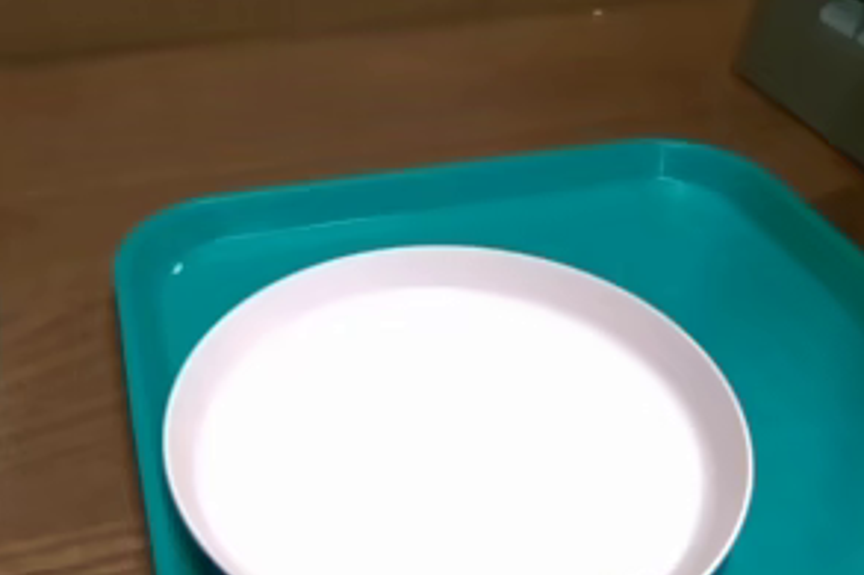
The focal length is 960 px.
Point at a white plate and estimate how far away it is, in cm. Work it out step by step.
Pixel: (458, 446)
Endpoints: (166, 460), (750, 460)
Apparent size = 750 − 166 = 584 px
True size ≈ 18.2 cm
Depth = focal length × true size / apparent size = 960 × 18.2 / 584 = 29.9 cm
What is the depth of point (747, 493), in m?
0.289
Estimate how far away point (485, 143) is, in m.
0.503
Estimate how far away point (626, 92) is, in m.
0.559
